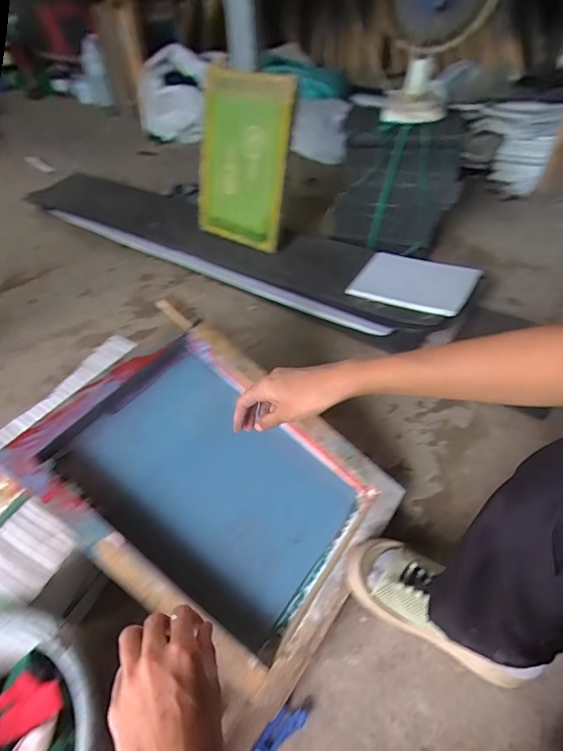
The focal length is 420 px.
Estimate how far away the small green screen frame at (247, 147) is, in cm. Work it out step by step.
Edge pixels: (252, 72), (232, 241)
Real size ≈ 45.2 cm
Size in the image = √((252 − 232)² + (241 − 72)²) = 170 px
Distance from the camera = focal length × real size / size in the image = 420 × 45.2 / 170 = 111.7 cm
